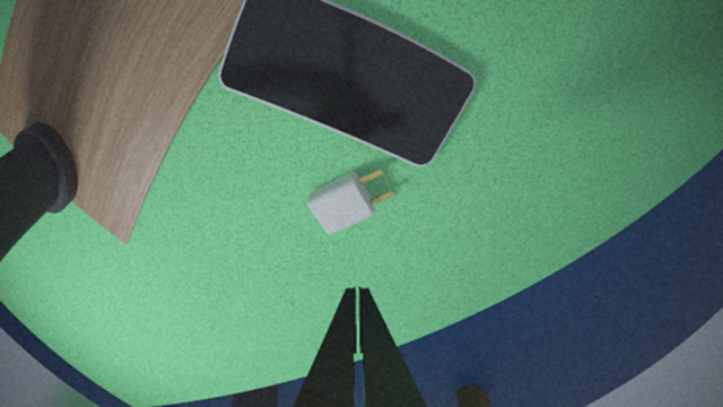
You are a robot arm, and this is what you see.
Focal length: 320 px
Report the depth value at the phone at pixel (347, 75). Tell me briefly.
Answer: Roughly 18 centimeters.
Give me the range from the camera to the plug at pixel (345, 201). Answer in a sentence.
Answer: I'd estimate 22 centimeters.
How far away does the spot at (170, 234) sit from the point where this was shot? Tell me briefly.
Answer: About 25 centimeters.
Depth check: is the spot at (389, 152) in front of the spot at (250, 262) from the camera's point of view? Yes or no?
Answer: Yes
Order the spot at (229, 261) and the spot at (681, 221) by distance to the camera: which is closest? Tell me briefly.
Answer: Closer: the spot at (229, 261)
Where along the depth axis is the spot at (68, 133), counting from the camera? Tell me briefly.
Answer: About 19 centimeters.
